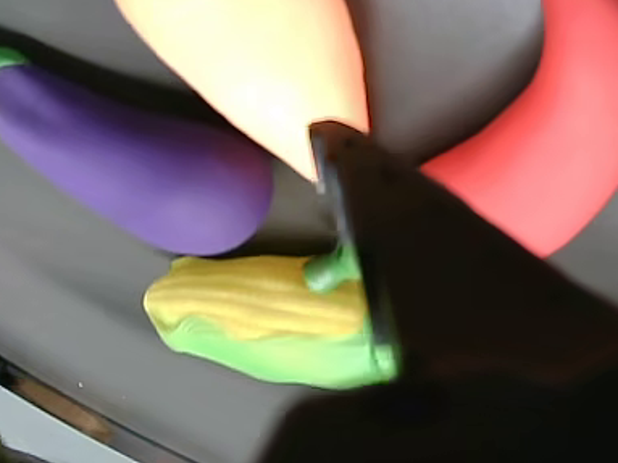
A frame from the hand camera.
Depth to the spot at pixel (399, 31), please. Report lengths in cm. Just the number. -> 17.8
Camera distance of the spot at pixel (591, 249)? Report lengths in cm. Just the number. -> 21.9
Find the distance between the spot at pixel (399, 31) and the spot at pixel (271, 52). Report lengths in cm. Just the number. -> 4.3
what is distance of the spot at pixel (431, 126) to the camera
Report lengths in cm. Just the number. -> 20.1
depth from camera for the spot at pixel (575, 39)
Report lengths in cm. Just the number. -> 14.4
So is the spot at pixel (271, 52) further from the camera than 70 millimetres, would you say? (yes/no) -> yes
